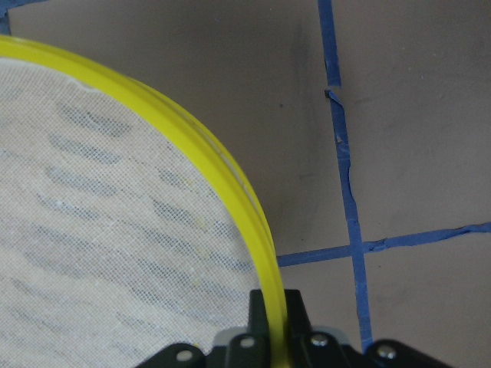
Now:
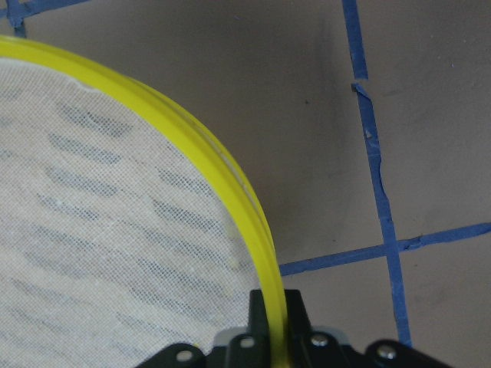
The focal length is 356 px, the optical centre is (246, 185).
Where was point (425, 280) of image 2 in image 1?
[388, 281]
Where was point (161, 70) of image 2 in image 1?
[142, 67]
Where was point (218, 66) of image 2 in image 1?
[197, 66]
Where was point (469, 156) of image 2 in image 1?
[434, 165]
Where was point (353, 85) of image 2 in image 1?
[326, 91]
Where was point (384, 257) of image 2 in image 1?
[350, 257]
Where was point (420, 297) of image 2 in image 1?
[383, 297]
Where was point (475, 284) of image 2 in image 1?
[435, 286]
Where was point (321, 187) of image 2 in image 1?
[292, 188]
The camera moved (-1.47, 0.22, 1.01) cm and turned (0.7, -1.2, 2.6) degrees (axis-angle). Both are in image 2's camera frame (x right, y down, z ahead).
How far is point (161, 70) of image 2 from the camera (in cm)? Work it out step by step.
Same point in image 1: (142, 67)
Lens distortion: small
Without the rotation = (142, 67) rotated by (-0.7, 1.2, -2.6) degrees = (145, 77)
Parallax in x = 145 - 161 = -16 px
Pixels from centre = 145 - 246 = -101 px
Depth = (focal length · move right - pixels from centre · move ahead) / parallax = (356 · (-1.47) - (-101) · 1.01) / (-16) = (-523.32 - (-102.01)) / (-16) = -421.31 / (-16) = 26.3 cm
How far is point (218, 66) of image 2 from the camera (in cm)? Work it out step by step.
Same point in image 1: (197, 66)
Lens distortion: small
Without the rotation = (197, 66) rotated by (-0.7, 1.2, -2.6) degrees = (200, 73)
Parallax in x = 200 - 218 = -18 px
Pixels from centre = 200 - 246 = -46 px
Depth = (focal length · move right - pixels from centre · move ahead) / parallax = (356 · (-1.47) - (-46) · 1.01) / (-18) = (-523.32 - (-46.46)) / (-18) = -476.86 / (-18) = 26.5 cm
